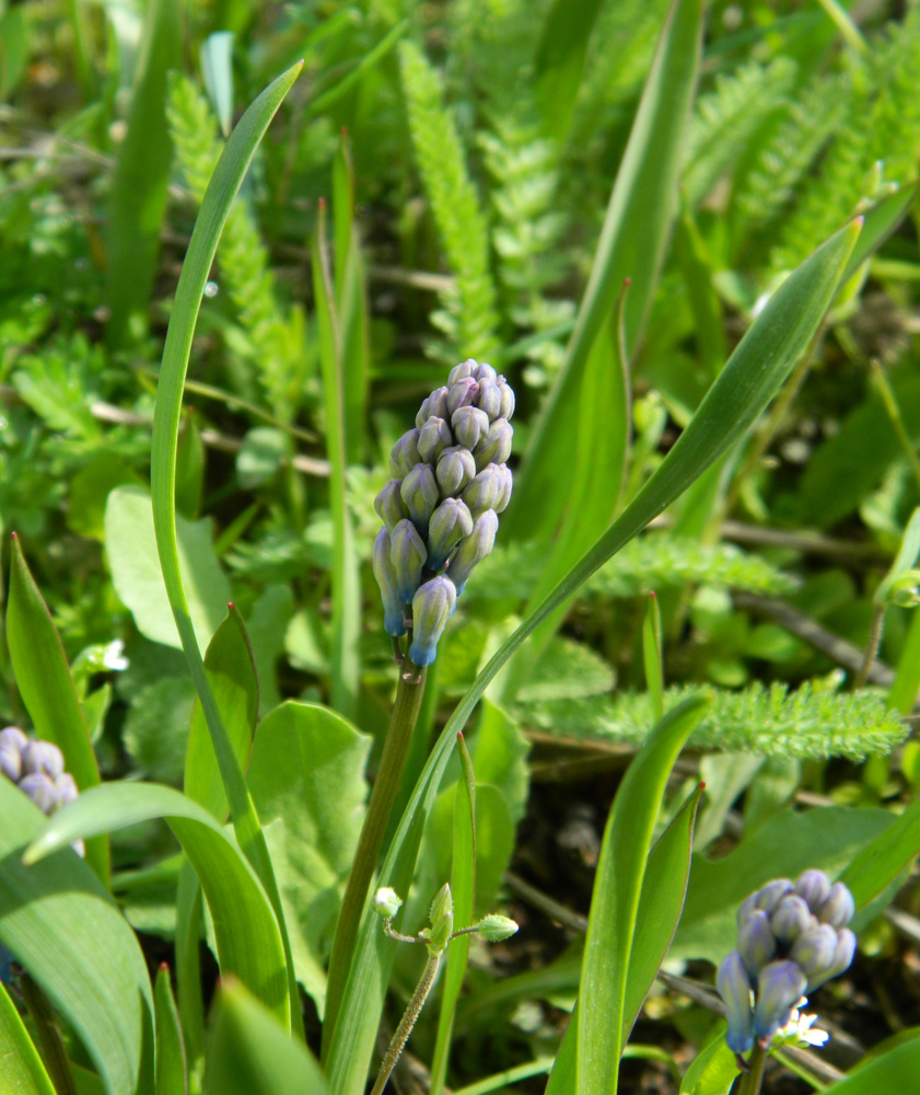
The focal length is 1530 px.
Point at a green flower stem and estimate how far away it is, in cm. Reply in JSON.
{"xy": [372, 839], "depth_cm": 16.2}
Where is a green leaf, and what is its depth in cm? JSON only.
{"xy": [209, 864], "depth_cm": 15.1}
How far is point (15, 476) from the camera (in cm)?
23.1
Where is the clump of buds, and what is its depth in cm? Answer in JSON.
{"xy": [443, 505], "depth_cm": 14.6}
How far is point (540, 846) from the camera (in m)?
0.24
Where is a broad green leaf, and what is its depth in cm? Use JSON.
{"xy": [309, 821], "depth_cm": 18.8}
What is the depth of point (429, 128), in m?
0.25
